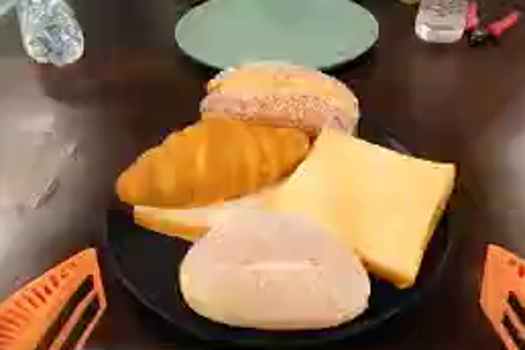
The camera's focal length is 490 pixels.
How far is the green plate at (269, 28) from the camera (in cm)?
60.9
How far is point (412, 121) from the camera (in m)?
0.47
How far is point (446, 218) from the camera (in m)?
0.35
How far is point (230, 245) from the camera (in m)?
0.28
